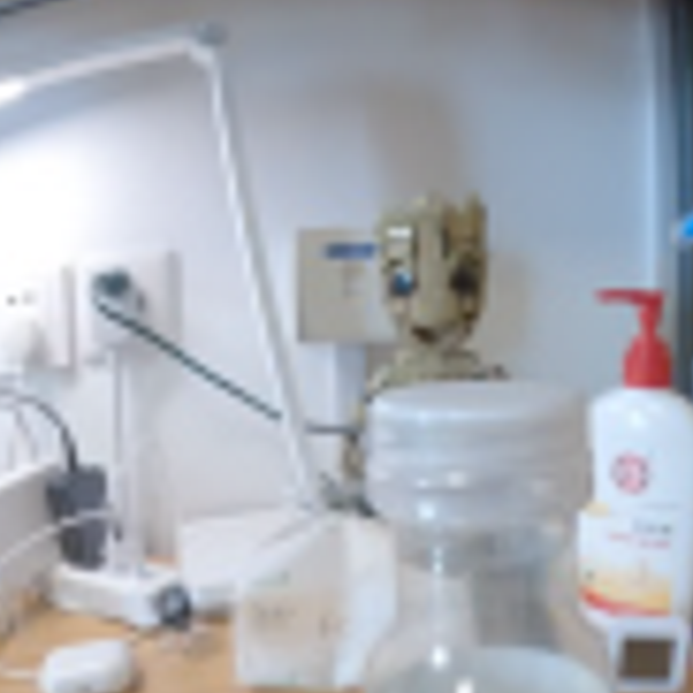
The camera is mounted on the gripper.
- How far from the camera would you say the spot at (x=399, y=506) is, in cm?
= 9.2
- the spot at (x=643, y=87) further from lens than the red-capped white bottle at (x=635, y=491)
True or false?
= True
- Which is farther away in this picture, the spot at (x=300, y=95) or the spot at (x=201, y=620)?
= spot at (x=300, y=95)
